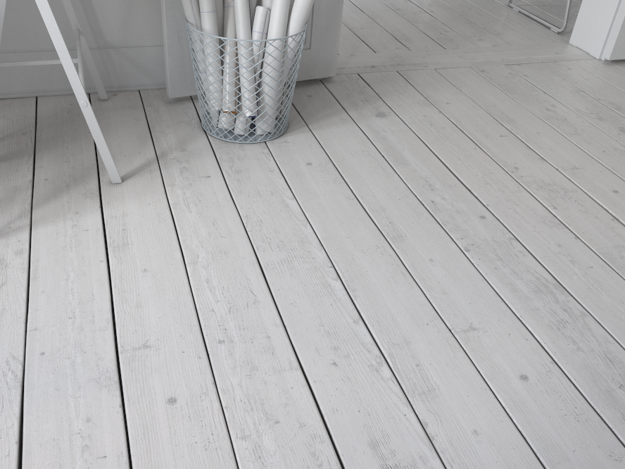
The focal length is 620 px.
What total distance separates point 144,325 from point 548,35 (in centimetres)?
265

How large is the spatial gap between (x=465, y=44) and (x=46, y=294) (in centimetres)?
227

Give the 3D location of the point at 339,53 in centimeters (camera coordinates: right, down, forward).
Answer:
(12, -78, 270)

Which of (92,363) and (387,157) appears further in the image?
(387,157)

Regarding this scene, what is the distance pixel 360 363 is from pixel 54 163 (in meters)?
1.10

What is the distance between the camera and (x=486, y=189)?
1.87 meters

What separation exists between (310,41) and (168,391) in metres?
1.52

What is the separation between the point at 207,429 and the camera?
1120 millimetres

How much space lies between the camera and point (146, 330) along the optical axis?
1.30m

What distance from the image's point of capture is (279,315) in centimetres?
137

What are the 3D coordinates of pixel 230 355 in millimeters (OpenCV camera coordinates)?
(-166, 245, 1264)

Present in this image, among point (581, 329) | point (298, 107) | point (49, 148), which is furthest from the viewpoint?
point (298, 107)

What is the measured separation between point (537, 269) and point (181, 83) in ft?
4.30

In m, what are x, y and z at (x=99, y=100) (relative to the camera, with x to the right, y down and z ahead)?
(-0.74, -0.47, 2.15)

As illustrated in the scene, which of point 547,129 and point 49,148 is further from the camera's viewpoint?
point 547,129

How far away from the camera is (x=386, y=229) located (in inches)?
65.3

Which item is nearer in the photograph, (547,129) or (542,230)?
(542,230)

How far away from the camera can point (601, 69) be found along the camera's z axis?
2.78 metres

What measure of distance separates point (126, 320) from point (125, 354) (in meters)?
0.10

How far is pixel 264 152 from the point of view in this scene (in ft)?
6.39

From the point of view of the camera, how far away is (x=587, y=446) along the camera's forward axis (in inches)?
45.7

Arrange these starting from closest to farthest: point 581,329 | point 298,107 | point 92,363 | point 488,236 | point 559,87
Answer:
point 92,363 → point 581,329 → point 488,236 → point 298,107 → point 559,87

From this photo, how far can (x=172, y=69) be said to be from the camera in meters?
2.10
